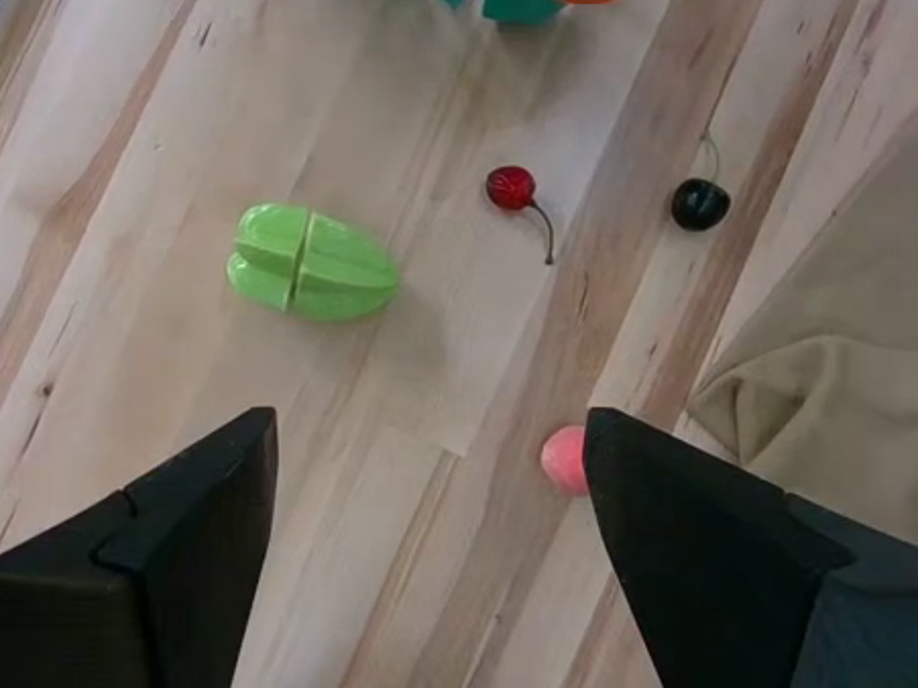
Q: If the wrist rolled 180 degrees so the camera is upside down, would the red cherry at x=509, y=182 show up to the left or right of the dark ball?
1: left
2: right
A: 2
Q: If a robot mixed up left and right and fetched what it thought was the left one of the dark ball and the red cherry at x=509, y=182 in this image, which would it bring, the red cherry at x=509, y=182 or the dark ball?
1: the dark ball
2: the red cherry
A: 1
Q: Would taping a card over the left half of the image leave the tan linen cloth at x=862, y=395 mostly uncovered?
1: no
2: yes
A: 2
